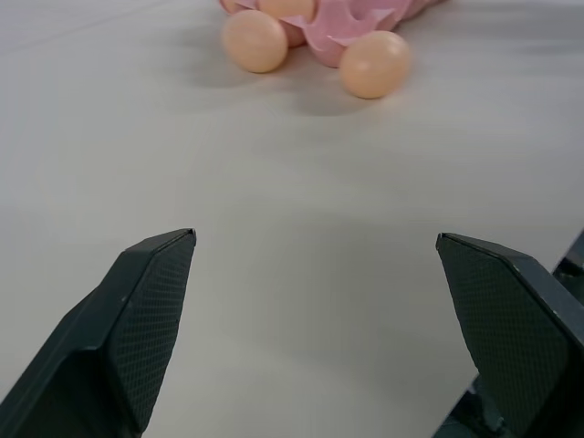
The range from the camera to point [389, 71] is 0.21 m.
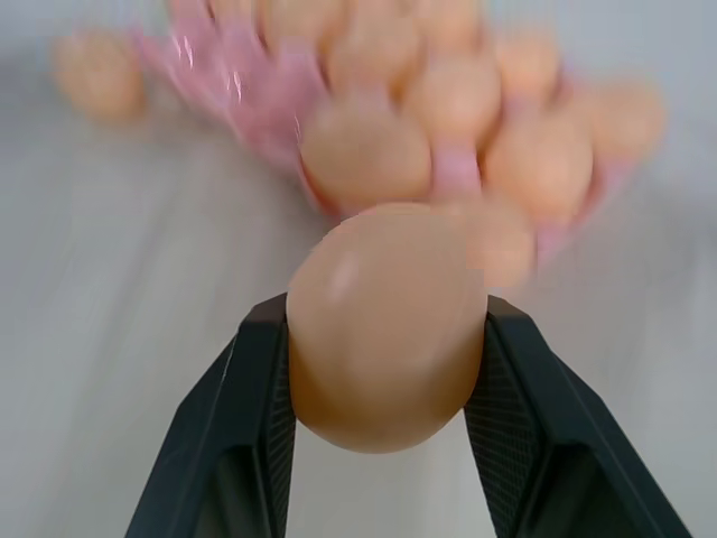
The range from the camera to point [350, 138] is 0.16 m.
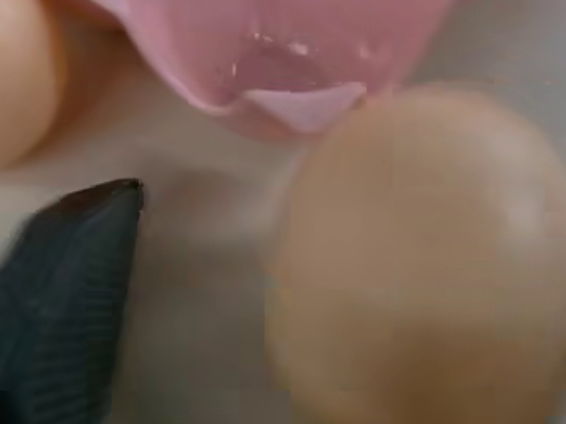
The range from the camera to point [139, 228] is 0.11 m.
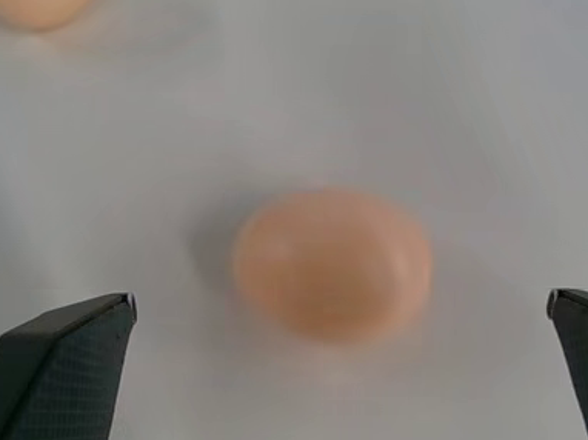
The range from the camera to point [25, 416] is 0.06 m.
